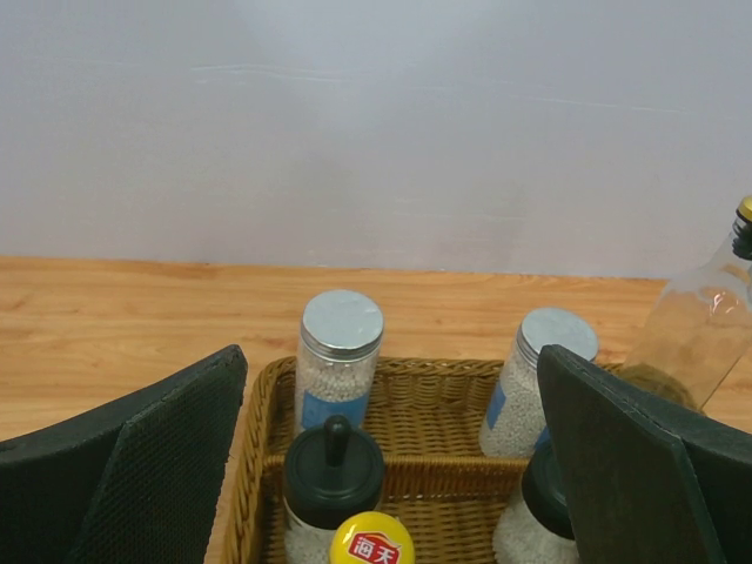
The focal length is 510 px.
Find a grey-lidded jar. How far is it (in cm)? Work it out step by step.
Pixel: (341, 320)
Opposite edges: (298, 358), (374, 367)
Apparent span = sqrt((374 - 298)^2 + (367 - 358)^2) = 77 px
Real span ≈ 5.3 cm
Distance from the camera = focal length * real span / apparent span = 510 * 5.3 / 77 = 35.1 cm
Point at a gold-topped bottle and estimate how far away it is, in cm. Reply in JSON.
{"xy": [704, 320], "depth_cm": 34.7}
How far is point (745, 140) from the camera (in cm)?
59.8
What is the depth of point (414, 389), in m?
0.473
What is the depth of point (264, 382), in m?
0.421
